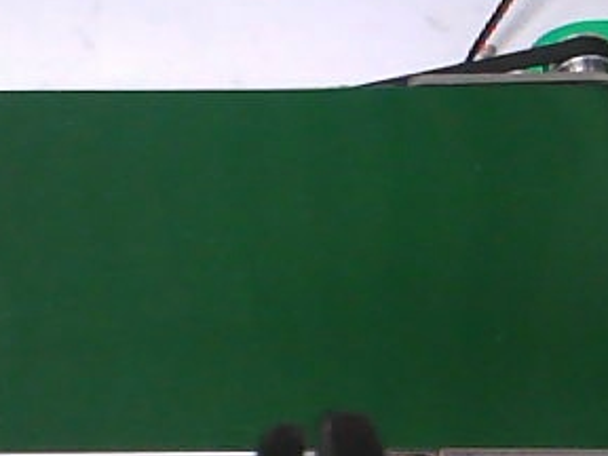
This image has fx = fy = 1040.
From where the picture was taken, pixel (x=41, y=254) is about thirty-four centimetres away.
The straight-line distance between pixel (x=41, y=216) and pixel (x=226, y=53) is eighteen centimetres.
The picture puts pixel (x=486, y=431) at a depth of thirty centimetres.
